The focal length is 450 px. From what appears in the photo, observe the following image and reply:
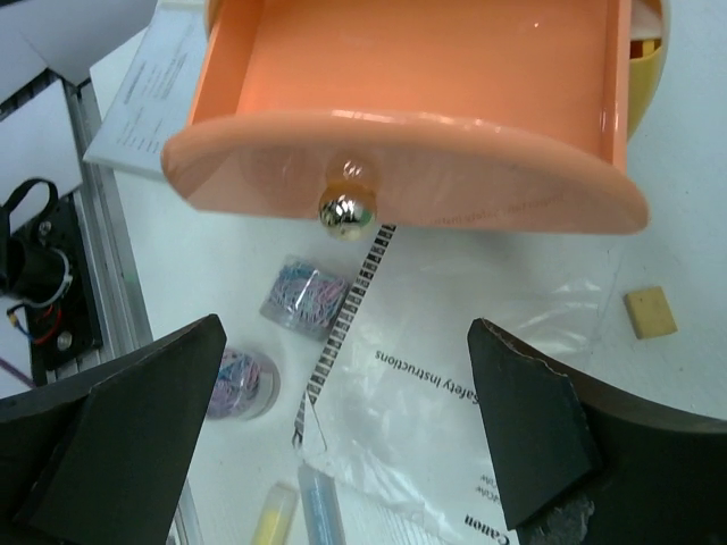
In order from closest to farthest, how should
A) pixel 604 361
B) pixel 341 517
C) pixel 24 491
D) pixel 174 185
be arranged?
pixel 24 491, pixel 174 185, pixel 604 361, pixel 341 517

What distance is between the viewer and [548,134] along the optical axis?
7.14 inches

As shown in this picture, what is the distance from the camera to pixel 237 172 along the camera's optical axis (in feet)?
0.573

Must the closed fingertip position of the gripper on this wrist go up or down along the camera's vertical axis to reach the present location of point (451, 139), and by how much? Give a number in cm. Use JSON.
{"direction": "up", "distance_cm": 5.6}

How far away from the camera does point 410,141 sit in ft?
0.422

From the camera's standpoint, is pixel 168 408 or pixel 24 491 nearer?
pixel 24 491

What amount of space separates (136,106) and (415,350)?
17.88 inches

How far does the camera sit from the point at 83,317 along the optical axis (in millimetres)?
469

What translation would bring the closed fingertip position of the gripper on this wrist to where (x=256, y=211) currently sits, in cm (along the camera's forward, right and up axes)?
(7.3, -4.8, 5.0)

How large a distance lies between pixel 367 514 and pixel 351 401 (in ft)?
0.279

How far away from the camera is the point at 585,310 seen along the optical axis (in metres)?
0.320

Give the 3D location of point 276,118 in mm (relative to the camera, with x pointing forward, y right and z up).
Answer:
(139, -27, 50)

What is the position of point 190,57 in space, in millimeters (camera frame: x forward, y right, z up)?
(528, -208, 266)

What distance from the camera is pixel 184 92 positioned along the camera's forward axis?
1.689 ft

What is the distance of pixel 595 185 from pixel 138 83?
1.903 ft

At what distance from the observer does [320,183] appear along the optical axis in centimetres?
17.0

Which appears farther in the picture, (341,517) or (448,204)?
(341,517)

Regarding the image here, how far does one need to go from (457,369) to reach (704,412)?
6.29 inches

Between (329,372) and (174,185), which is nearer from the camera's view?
(174,185)

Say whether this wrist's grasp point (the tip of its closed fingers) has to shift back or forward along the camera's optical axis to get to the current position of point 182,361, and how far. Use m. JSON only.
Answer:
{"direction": "back", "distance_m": 0.031}

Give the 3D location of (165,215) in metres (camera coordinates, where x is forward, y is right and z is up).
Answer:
(0.478, -0.215, 0.069)

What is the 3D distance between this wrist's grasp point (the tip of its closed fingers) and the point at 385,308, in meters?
0.209

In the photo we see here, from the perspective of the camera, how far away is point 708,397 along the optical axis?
0.286 m

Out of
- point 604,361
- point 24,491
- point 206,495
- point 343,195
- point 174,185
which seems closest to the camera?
point 24,491

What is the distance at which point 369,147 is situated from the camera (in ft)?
0.441

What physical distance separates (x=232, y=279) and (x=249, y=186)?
0.255 m

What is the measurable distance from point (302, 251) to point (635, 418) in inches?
14.11
